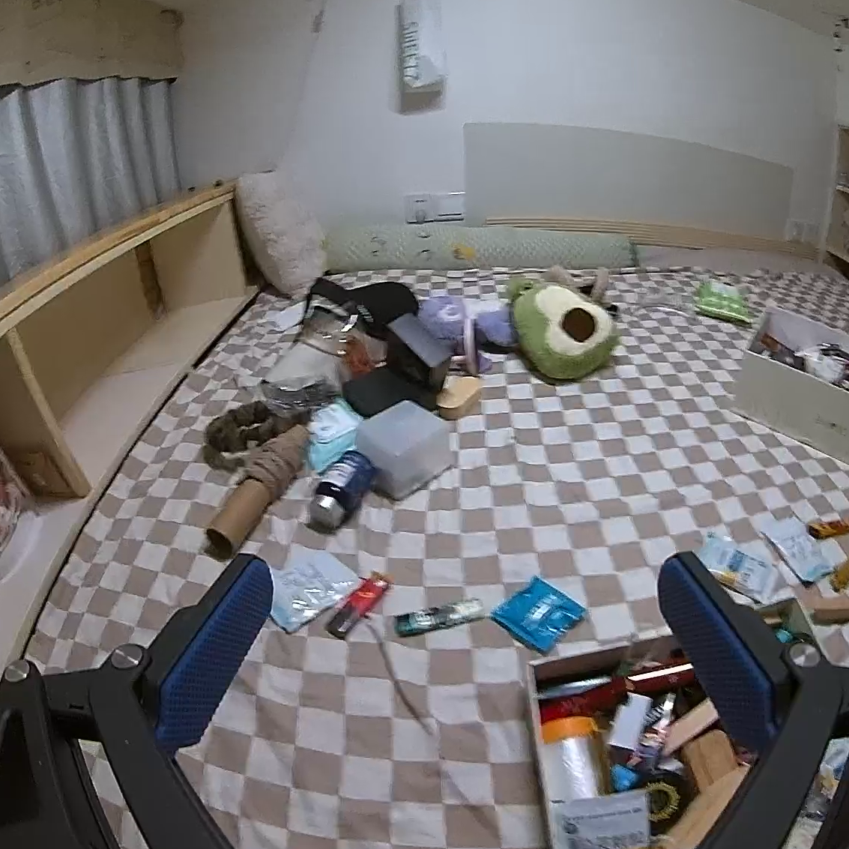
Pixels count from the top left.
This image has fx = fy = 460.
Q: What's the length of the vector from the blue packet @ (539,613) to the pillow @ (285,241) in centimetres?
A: They're about 97.7 cm apart.
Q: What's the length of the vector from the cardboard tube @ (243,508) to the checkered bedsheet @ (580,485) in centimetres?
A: They're about 40.3 cm apart.
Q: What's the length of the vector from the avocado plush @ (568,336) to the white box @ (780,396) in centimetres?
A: They're about 36.7 cm apart.
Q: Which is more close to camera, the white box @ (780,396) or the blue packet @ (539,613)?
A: That's the blue packet.
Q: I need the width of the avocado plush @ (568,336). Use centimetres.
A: 18.6 cm, roughly.
